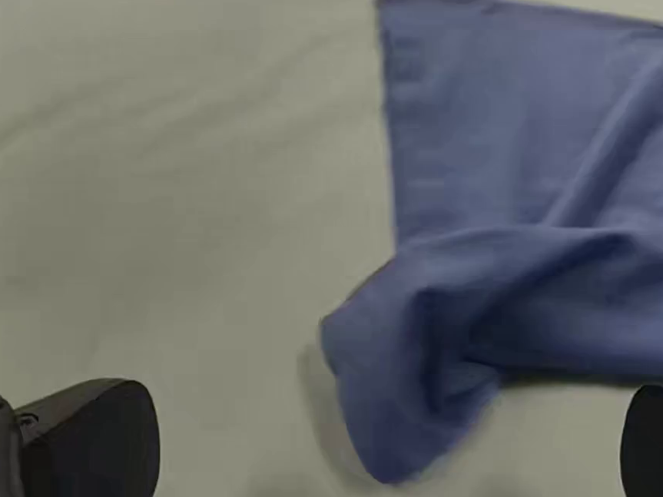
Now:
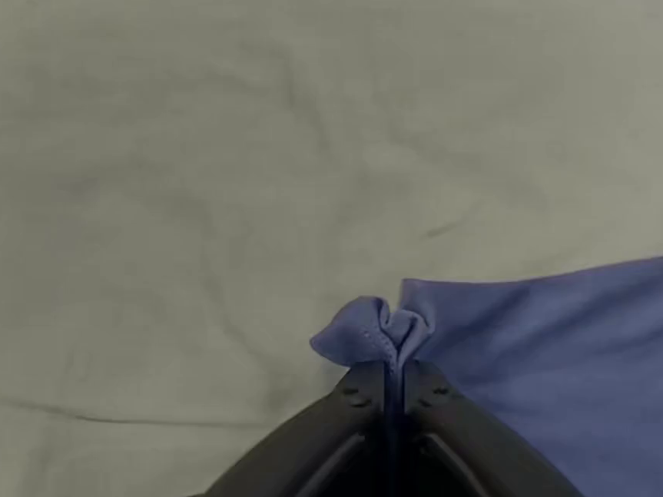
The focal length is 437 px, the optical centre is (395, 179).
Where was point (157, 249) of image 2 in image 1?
out of view
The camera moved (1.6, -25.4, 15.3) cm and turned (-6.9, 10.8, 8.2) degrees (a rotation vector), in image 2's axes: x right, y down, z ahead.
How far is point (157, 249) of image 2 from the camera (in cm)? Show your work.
In image 1: out of view, so can't triangulate
Depth by eye ≈ 21.1 cm
